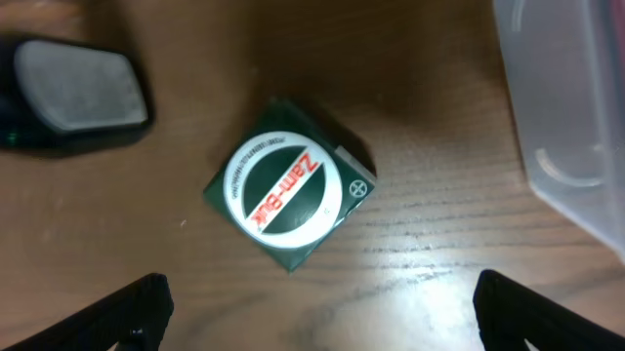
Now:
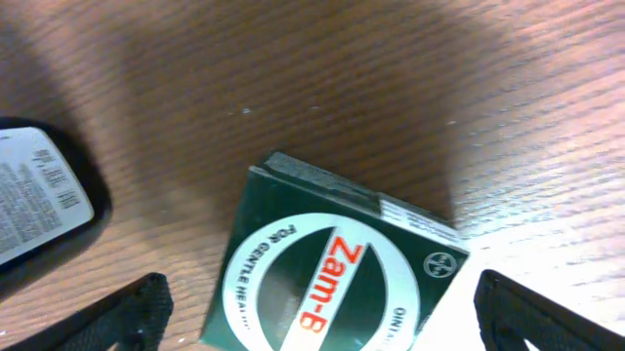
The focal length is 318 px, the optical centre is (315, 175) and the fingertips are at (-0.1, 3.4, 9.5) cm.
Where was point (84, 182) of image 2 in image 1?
[145, 97]
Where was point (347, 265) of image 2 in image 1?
[306, 171]
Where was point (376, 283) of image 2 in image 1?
[319, 187]
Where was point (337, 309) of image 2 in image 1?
[292, 197]
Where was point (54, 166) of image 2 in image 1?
[130, 82]
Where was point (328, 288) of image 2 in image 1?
[291, 182]
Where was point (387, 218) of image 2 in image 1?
[338, 152]
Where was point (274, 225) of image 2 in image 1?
[274, 134]
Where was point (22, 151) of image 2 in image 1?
[115, 69]
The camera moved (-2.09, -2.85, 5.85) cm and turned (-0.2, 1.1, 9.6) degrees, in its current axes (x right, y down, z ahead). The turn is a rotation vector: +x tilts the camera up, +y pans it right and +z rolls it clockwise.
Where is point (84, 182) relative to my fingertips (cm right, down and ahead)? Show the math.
Same point in image 1: (145, 97)
Lens distortion: small
With the camera's turn undone = (145, 97) rotated by (0.2, -1.1, -9.6) degrees = (126, 125)
Disparity in y = 125 - 182 = -57 px
Pixels from centre = 125 - 175 = -50 px
Depth = (focal length × move down - pixels from centre × move ahead) / disparity = (318 × (-2.85) - (-50) × 5.85) / (-57) = (-906.3 - (-292.5)) / (-57) = -613.8 / (-57) = 10.8 cm
Right of the camera = (x - centre x) × depth / focal length = (84 - 315) × 10.8 / 318 = -7.8 cm
Down from the camera = (y - centre y) × depth / focal length = (182 - 175) × 10.8 / 318 = 0.2 cm
Offset = (right, down, depth) - fingertips = (-7.8, 0.2, 10.8) - (-0.1, 3.4, 9.5) = (-7.7, -3.2, 1.3) cm
Is that point where the fingertips would close? no
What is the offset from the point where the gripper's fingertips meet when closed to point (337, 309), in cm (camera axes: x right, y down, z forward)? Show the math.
Same point in image 1: (292, 197)
Lens distortion: small
With the camera's turn undone = (292, 197) rotated by (0.2, -1.1, -9.6) degrees = (290, 200)
Disparity in y = 200 - 309 = -109 px
Pixels from centre = 200 - 175 = 25 px
Depth = (focal length × move down - pixels from centre × move ahead) / disparity = (318 × (-2.85) - 25 × 5.85) / (-109) = (-906.3 - 146.25) / (-109) = -1052.55 / (-109) = 9.7 cm
Right of the camera = (x - centre x) × depth / focal length = (337 - 315) × 9.7 / 318 = 0.7 cm
Down from the camera = (y - centre y) × depth / focal length = (309 - 175) × 9.7 / 318 = 4.1 cm
Offset = (right, down, depth) - fingertips = (0.7, 4.1, 9.7) - (-0.1, 3.4, 9.5) = (0.8, 0.7, 0.2) cm
Is that point where the fingertips would close? yes
